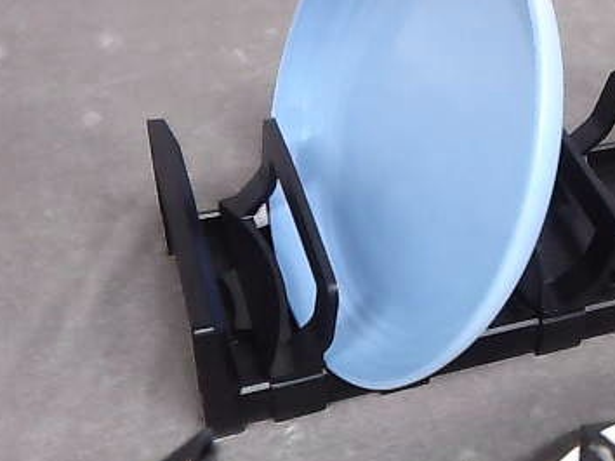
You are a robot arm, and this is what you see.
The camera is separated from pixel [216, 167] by 457 millimetres.
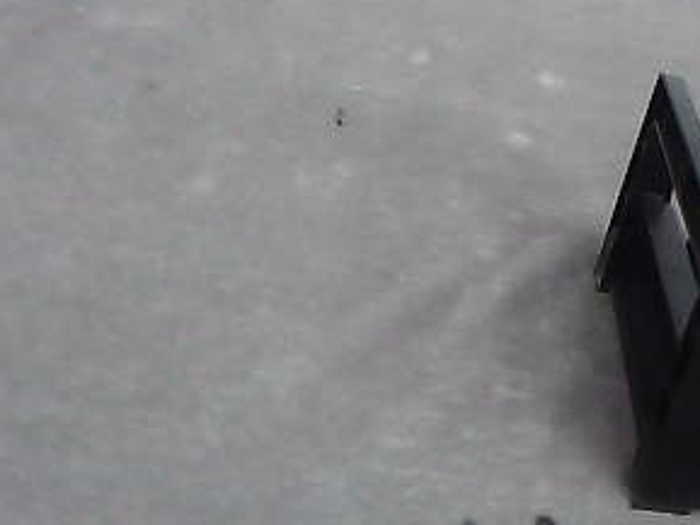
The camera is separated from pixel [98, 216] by 379 millimetres.
